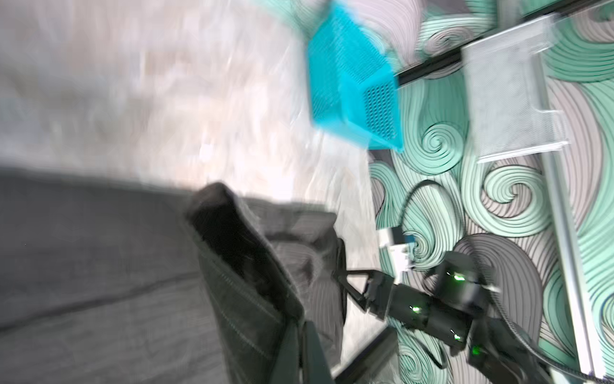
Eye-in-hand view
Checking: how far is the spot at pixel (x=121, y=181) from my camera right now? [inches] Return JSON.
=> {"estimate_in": 10.0}
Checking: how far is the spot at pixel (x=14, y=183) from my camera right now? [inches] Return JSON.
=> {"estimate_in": 7.6}
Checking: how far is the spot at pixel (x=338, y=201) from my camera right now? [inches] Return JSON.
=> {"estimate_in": 23.6}
